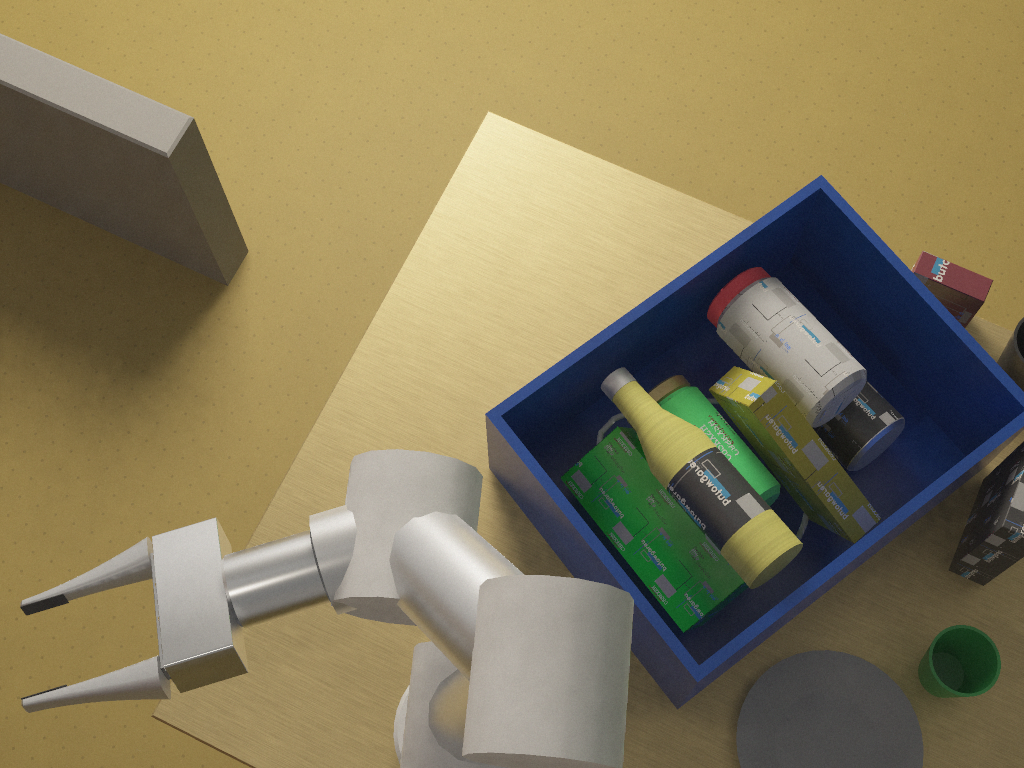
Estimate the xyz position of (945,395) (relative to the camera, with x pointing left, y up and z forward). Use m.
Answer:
(-0.424, -0.011, 1.432)

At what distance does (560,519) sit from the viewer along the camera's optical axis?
1.315 m

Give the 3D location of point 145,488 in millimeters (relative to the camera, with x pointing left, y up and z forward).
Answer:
(535, -153, 2138)

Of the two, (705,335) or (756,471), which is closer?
(756,471)

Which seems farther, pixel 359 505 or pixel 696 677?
pixel 696 677

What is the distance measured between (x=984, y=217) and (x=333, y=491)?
1.276 meters

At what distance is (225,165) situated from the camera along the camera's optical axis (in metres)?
2.319

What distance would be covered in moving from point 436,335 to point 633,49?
1.031m

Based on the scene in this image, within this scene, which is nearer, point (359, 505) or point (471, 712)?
point (471, 712)

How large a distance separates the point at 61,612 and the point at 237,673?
3.375 ft

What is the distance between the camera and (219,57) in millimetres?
2388

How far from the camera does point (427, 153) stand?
7.626 feet

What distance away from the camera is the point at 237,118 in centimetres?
234.9

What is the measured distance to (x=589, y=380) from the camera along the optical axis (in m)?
1.413

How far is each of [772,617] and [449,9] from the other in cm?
146.0

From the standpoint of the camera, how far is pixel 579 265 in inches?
61.13

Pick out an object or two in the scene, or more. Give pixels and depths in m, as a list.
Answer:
- bottle [706,485]: 1.286 m
- cup [960,663]: 1.402 m

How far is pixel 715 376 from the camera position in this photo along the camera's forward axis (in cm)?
150.6
